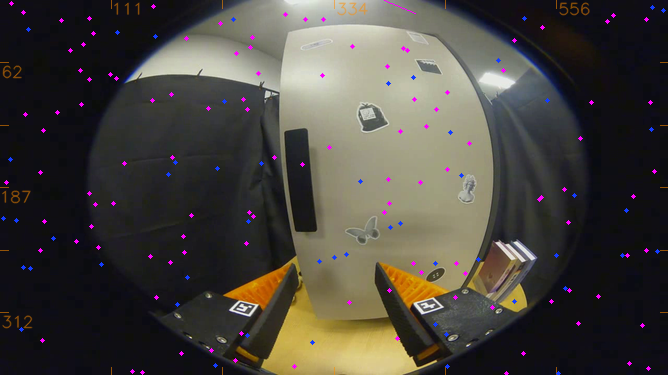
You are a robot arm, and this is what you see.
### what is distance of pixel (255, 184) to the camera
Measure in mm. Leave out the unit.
928

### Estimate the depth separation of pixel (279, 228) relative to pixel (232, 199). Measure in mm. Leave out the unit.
129

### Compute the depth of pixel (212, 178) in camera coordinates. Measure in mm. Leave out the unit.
720

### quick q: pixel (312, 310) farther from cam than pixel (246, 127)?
nope

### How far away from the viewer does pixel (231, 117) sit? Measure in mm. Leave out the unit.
817

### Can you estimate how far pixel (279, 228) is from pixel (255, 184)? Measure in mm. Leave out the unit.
336

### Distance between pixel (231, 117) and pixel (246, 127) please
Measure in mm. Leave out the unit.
139

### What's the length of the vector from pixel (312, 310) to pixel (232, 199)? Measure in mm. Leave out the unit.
750

